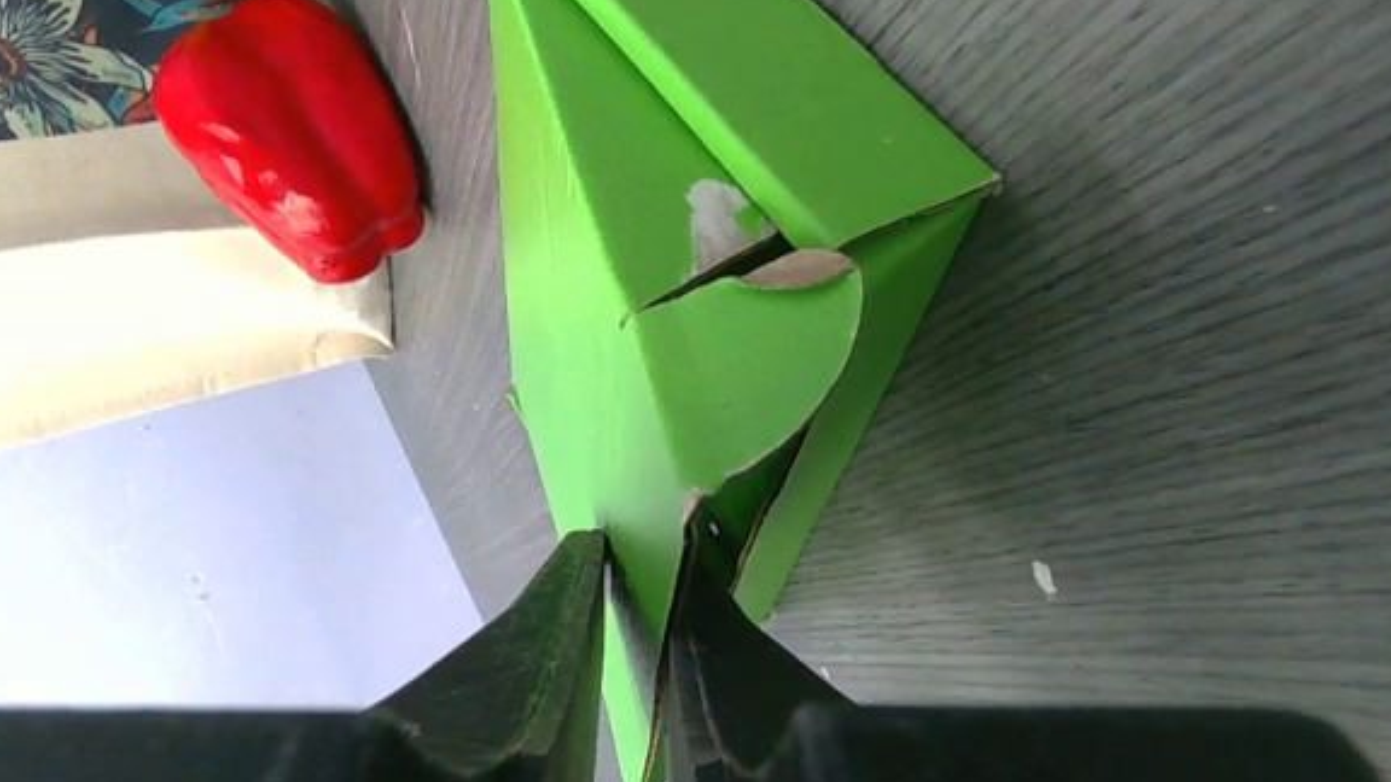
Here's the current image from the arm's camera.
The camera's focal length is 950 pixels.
To fit around the pepper at 271,97, the fingers should spread 6.5 cm.
Of the two, the paper box at 706,141 and the pepper at 271,97, the one nearest the camera is the paper box.
